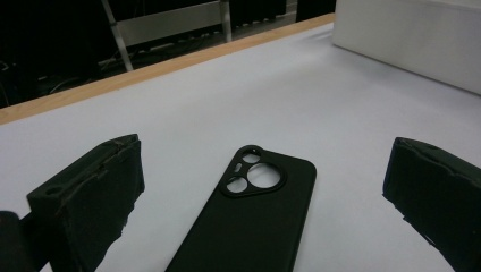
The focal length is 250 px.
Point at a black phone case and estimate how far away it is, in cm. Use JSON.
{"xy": [250, 226], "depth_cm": 18.1}
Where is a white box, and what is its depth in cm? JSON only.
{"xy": [408, 39], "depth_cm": 33.9}
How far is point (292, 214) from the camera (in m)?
0.187
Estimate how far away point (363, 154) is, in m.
0.243
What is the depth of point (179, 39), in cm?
214.2
